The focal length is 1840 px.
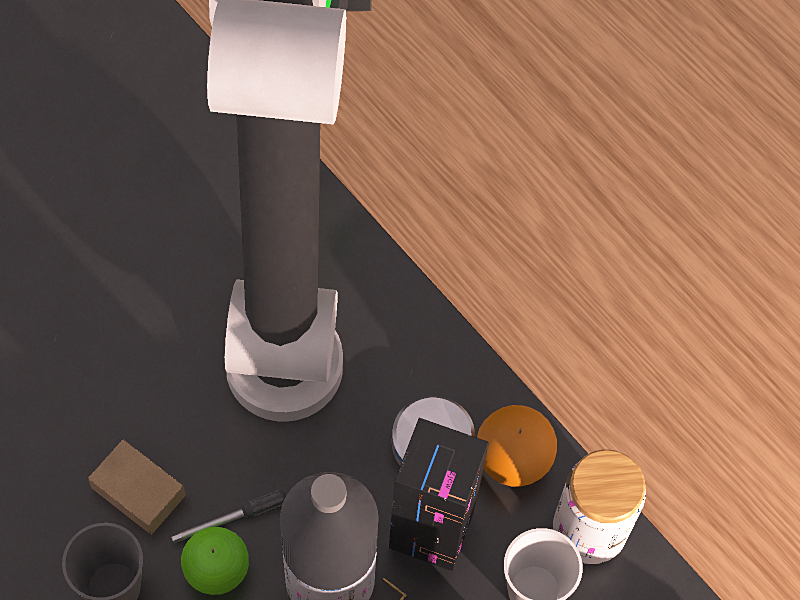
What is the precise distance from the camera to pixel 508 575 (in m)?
1.80

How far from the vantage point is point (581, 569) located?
1.77m

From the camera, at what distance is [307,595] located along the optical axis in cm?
172.3

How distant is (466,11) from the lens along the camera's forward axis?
2.85 meters

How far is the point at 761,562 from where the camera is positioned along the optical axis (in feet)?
8.21

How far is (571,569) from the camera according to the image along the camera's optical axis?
1.80 m

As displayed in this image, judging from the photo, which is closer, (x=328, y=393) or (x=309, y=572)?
(x=309, y=572)

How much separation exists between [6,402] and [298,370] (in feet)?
1.07

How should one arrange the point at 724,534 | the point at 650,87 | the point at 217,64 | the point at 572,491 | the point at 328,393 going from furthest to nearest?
the point at 650,87, the point at 724,534, the point at 328,393, the point at 572,491, the point at 217,64

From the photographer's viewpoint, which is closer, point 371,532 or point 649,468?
point 371,532

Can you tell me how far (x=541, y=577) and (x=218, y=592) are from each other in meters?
0.33

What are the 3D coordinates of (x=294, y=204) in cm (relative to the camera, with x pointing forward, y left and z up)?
(161.9, 9.3, 8.4)

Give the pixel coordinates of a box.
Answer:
[436,493]

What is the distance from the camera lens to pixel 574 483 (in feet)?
5.74

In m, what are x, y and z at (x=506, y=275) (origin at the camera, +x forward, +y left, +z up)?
(2.669, -0.155, 0.036)

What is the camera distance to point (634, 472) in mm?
1755

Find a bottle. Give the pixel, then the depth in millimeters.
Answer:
(329,539), 1597 millimeters

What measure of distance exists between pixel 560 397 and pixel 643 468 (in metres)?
0.15

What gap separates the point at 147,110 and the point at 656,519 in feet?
3.07
